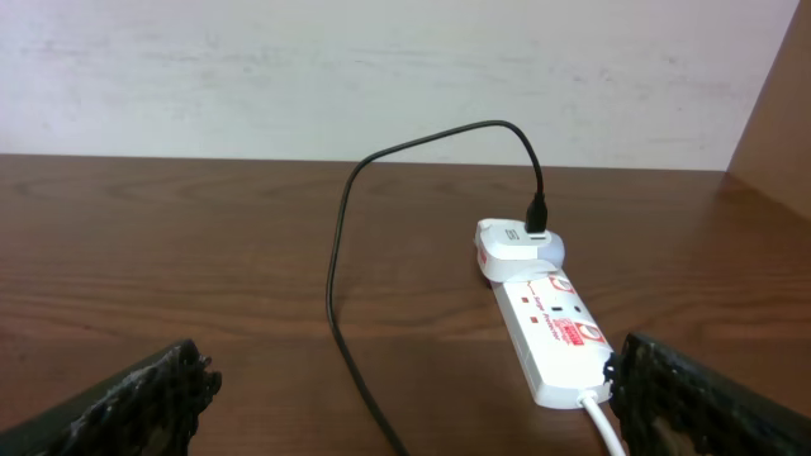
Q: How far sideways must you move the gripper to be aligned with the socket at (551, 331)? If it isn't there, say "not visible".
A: 10.9 cm to the right.
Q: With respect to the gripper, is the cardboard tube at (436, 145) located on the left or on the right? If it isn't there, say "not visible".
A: not visible
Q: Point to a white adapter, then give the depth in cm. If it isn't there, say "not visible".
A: (515, 247), 33.9 cm
